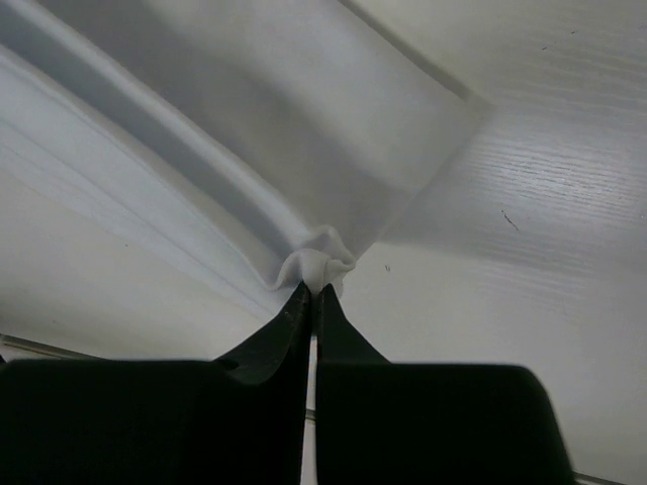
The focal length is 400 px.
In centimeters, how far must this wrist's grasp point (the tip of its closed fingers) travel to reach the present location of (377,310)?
12.1

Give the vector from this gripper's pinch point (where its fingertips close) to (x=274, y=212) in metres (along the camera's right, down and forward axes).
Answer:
(-0.027, -0.034, 0.073)

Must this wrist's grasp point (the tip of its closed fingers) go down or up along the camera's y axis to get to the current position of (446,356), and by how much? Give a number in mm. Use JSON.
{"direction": "down", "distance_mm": 63}

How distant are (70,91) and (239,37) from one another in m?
0.099

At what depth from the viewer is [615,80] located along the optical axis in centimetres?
15.2

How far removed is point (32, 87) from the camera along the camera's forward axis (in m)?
0.197

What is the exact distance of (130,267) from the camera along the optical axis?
0.280 m

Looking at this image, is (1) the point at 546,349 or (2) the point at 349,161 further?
(1) the point at 546,349

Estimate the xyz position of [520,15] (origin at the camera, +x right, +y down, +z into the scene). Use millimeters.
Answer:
(69, -82, 144)

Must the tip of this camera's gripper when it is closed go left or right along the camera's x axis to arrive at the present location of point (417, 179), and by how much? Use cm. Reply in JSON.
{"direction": "right", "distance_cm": 4.7}

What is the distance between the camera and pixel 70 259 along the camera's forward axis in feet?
0.941

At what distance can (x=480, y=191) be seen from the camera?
19.2 cm

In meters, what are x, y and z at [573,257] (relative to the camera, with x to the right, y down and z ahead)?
(0.127, 0.009, 0.206)

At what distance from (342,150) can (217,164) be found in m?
0.069

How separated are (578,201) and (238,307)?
0.717 ft

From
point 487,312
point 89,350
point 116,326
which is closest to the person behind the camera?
point 487,312

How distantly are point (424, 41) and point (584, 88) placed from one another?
0.218 feet

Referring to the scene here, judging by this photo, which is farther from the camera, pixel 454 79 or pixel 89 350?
pixel 89 350

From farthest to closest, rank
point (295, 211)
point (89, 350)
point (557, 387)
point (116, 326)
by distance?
point (89, 350) → point (116, 326) → point (557, 387) → point (295, 211)

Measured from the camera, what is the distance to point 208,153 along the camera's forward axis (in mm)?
208

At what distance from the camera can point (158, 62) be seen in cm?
17.9

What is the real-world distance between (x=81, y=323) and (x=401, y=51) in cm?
34.3

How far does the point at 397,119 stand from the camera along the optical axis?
17.6 cm

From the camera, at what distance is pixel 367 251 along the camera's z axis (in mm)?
229

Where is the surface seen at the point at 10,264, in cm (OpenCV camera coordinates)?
(-25.0, 1.9, 30.5)

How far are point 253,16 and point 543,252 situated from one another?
18.0 centimetres

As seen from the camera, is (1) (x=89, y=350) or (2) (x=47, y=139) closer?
(2) (x=47, y=139)
